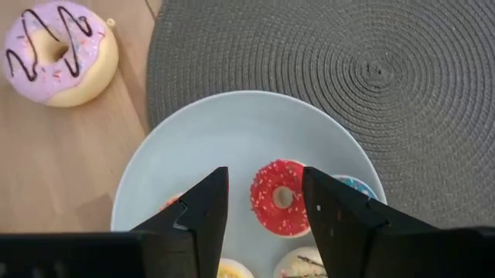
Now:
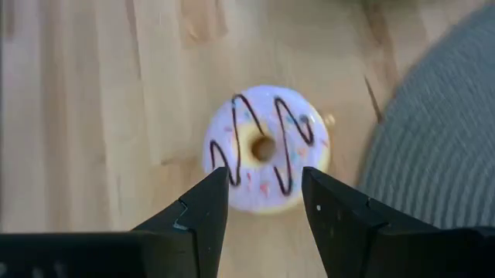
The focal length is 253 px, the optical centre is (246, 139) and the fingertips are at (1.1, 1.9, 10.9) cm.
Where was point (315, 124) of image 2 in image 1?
[92, 20]
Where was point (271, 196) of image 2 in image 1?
[63, 79]
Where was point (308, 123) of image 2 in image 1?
[86, 20]
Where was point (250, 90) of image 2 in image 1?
[37, 5]
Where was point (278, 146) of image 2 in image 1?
[66, 43]
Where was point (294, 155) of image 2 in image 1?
[78, 45]
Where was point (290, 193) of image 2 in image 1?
[78, 75]
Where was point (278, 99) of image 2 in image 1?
[60, 6]
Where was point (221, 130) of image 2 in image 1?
[14, 38]
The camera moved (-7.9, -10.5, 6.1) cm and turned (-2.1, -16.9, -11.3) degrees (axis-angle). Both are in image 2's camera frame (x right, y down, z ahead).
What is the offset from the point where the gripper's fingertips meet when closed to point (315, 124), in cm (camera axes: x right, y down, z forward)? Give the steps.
Match in image 1: (92, 20)
Lens distortion: small
Without the rotation = (92, 20) rotated by (2.1, 16.9, 11.3) degrees = (202, 3)
Parallax in y = 3 - 124 = -121 px
Pixels from centre = 3 - 139 = -136 px
Depth = (focal length * move down - pixels from centre * move ahead) / parallax = (253 * (-10.5) - (-136) * 6.1) / (-121) = (-2656.5 - (-829.6)) / (-121) = -1826.9 / (-121) = 15.1 cm
Right of the camera = (x - centre x) * depth / focal length = (315 - 246) * 15.1 / 253 = 4.1 cm
Down from the camera = (y - centre y) * depth / focal length = (124 - 139) * 15.1 / 253 = -0.9 cm
From the fingertips = (right, down, depth) - fingertips = (4.1, -0.9, 15.1) - (1.1, 1.9, 10.9) = (3.0, -2.8, 4.2) cm
Would closing now pinch that exact spot? no
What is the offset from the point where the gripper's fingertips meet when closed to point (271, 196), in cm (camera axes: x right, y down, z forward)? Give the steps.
Match in image 1: (63, 79)
Lens distortion: small
Without the rotation = (63, 79) rotated by (2.1, 16.9, 11.3) degrees = (171, 55)
Parallax in y = 55 - 196 = -141 px
Pixels from centre = 55 - 139 = -84 px
Depth = (focal length * move down - pixels from centre * move ahead) / parallax = (253 * (-10.5) - (-84) * 6.1) / (-141) = (-2656.5 - (-512.4)) / (-141) = -2144.1 / (-141) = 15.2 cm
Right of the camera = (x - centre x) * depth / focal length = (271 - 246) * 15.2 / 253 = 1.5 cm
Down from the camera = (y - centre y) * depth / focal length = (196 - 139) * 15.2 / 253 = 3.4 cm
From the fingertips = (right, down, depth) - fingertips = (1.5, 3.4, 15.2) - (1.1, 1.9, 10.9) = (0.4, 1.5, 4.3) cm
Would closing now pinch that exact spot? no
